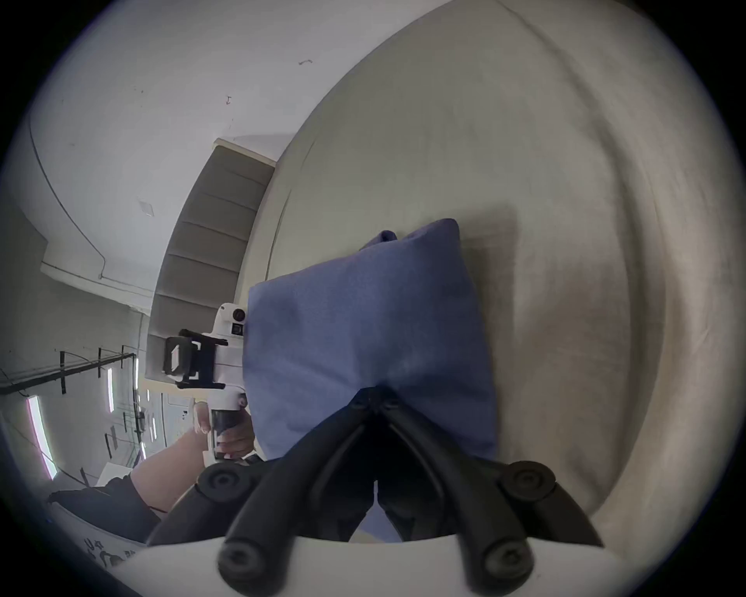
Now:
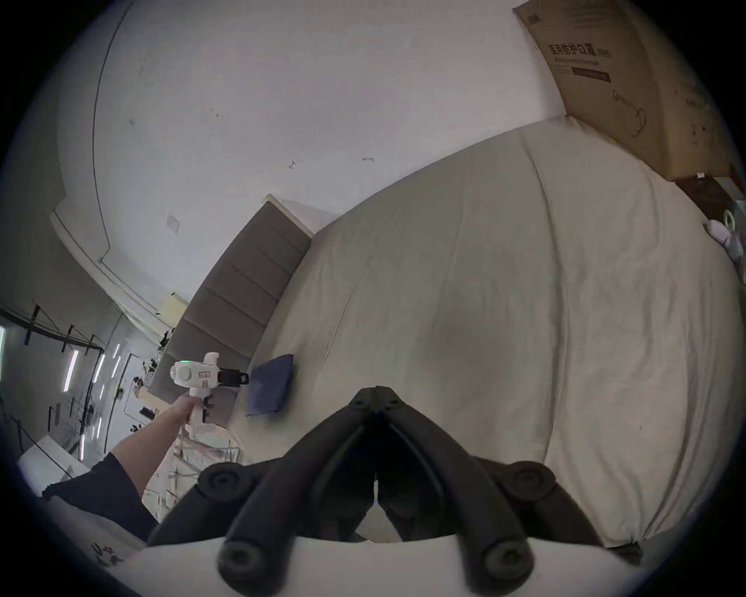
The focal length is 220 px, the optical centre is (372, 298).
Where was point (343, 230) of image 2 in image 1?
[295, 145]
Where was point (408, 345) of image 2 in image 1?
[319, 250]
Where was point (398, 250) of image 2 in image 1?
[329, 134]
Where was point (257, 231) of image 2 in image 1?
[211, 180]
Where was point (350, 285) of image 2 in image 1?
[288, 197]
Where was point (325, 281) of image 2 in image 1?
[275, 204]
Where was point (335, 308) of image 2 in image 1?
[275, 229]
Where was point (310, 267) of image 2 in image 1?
[269, 196]
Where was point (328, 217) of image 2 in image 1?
[285, 138]
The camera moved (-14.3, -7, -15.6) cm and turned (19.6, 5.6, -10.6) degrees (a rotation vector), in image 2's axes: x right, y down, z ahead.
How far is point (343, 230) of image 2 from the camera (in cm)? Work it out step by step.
Same point in image 1: (295, 145)
Lens distortion: too large to triangulate
Depth by eye ≈ 98.5 cm
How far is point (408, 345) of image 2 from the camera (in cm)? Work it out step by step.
Same point in image 1: (319, 250)
Lens distortion: small
Corrected for the turn = (319, 250) rotated by (-19.6, -5.6, 10.6) degrees = (300, 315)
Disparity in x = 300 - 408 = -108 px
Pixels from centre = 300 - 372 = -72 px
Depth = (focal length * move right - pixels from centre * move ahead) / disparity = (220 * (-14.3) - (-72) * (-15.6)) / (-108) = (-3146 - 1123.2) / (-108) = -4269.2 / (-108) = 39.5 cm
